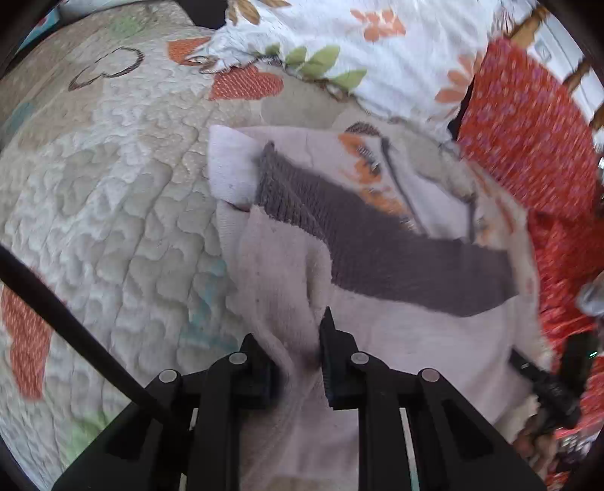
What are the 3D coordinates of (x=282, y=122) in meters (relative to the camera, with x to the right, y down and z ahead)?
(-0.015, -0.121, 0.193)

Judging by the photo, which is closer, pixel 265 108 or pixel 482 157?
pixel 265 108

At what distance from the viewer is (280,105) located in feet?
0.66

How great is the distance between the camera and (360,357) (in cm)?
7.4

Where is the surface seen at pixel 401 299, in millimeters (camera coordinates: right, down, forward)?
(69, 32, 142)

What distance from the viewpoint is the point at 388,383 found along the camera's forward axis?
6.0 centimetres

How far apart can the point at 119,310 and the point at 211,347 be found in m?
0.06

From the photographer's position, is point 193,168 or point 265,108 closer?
point 193,168

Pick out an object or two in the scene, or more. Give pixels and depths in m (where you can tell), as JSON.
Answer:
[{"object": "flowered pillow", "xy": [339, 34]}, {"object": "small pale-pink towel", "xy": [415, 340], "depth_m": 0.133}, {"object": "heart-patterned quilt", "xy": [125, 211], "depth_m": 0.115}]

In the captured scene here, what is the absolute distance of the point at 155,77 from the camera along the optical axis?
15.3cm

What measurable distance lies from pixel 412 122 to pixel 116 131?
1.267 ft

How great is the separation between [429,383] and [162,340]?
120 mm

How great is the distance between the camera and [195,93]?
16.7 cm

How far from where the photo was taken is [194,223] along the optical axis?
12.7 centimetres

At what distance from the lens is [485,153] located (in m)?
0.39

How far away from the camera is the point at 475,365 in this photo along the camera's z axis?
145mm

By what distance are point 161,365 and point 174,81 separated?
0.25 meters
